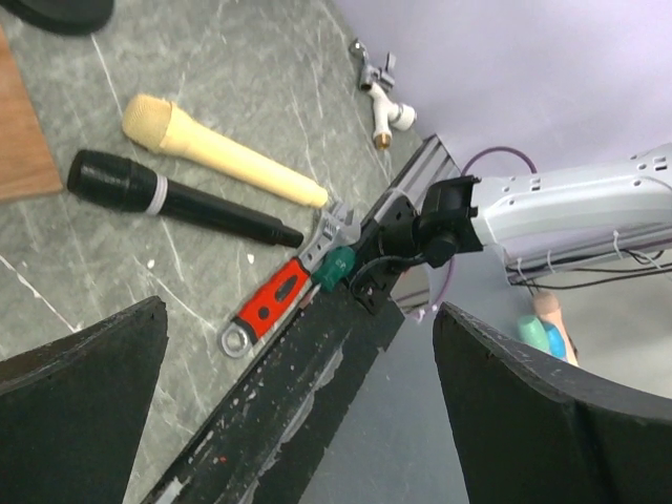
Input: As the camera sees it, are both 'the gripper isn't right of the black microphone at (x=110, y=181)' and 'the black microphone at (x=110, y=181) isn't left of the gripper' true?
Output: no
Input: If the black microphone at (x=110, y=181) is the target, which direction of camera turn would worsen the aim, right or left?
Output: right
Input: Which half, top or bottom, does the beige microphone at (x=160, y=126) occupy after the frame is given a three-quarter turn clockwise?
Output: bottom
